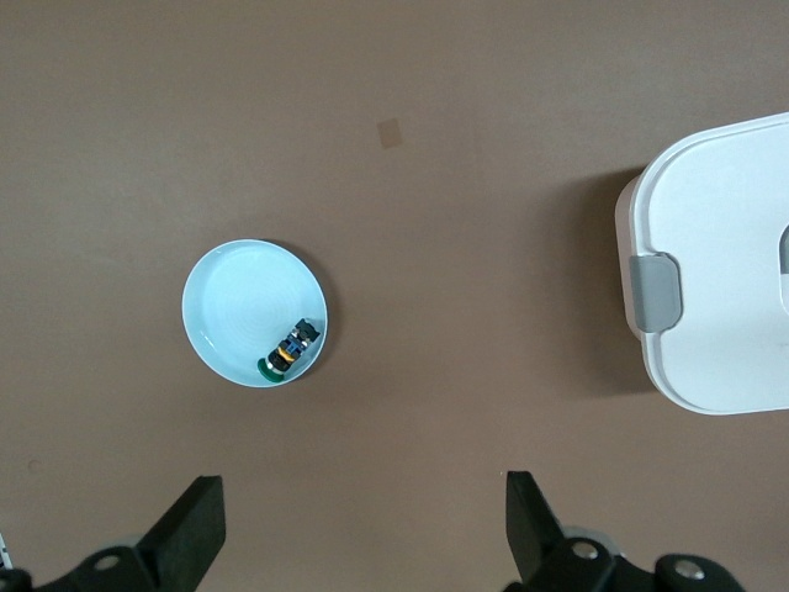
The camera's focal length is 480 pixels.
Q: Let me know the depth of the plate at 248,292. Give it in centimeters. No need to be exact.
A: About 59 cm
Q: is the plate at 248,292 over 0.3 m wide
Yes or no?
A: No
